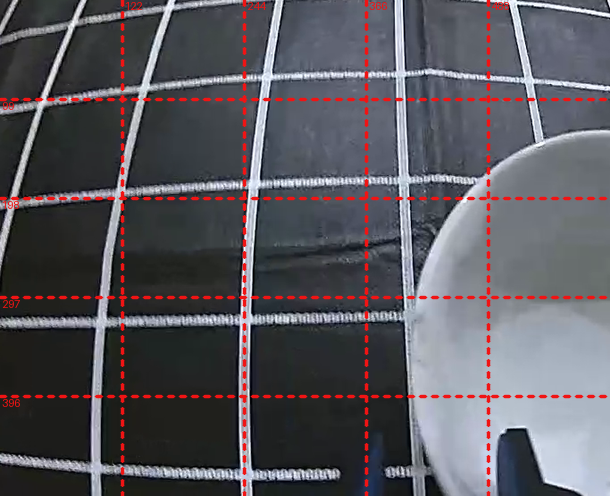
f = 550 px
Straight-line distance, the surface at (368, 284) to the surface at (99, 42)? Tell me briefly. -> Approximately 162 millimetres.
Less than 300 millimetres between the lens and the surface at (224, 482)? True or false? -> true
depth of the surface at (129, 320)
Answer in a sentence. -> I'd estimate 170 millimetres.
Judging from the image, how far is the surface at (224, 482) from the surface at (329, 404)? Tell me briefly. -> Around 39 millimetres.
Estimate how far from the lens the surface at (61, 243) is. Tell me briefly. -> Looks like 183 millimetres.
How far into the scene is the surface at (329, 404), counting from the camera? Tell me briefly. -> Depth: 153 millimetres.
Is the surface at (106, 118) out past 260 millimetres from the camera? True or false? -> false
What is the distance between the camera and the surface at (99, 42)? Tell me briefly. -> Maybe 220 millimetres.
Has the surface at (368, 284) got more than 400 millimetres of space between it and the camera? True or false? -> false
